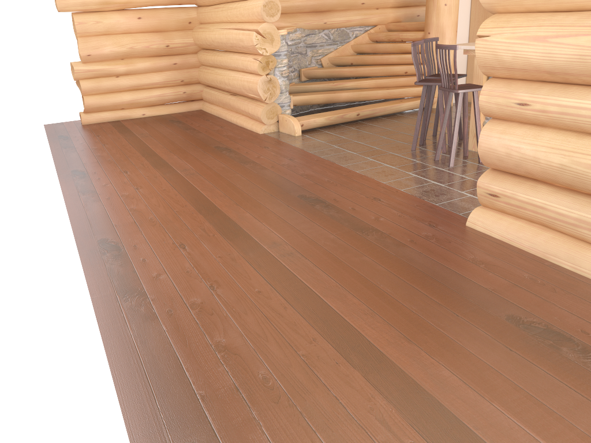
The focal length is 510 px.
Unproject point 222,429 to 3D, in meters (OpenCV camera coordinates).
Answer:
(-0.33, 0.93, 2.30)

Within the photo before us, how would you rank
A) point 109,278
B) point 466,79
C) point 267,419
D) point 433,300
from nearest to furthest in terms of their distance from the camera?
1. point 267,419
2. point 433,300
3. point 109,278
4. point 466,79

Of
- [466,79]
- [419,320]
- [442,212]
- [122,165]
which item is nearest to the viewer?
[419,320]

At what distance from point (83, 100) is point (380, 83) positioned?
5624 mm

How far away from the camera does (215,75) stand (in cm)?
946

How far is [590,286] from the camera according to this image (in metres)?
3.25

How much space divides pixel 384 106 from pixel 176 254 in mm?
5577

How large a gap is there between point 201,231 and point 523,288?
2.61 m

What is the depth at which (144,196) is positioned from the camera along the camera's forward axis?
17.9ft

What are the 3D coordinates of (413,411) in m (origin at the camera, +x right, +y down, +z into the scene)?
(0.54, 0.87, 2.34)

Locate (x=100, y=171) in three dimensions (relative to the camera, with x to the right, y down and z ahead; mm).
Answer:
(-2487, -645, 6536)

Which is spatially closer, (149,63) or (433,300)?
(433,300)

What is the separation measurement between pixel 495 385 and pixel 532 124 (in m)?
2.07

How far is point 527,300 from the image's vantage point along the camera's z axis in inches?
124

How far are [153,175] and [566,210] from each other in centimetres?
451

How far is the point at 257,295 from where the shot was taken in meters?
3.39

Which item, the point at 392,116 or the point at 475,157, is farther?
the point at 392,116

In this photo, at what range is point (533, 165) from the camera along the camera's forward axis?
11.9ft

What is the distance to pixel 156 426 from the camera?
2340 mm

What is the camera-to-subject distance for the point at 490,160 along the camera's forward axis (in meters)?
3.99

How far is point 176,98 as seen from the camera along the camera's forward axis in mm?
10283

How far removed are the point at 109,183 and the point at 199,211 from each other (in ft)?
5.44

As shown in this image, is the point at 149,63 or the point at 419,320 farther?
the point at 149,63
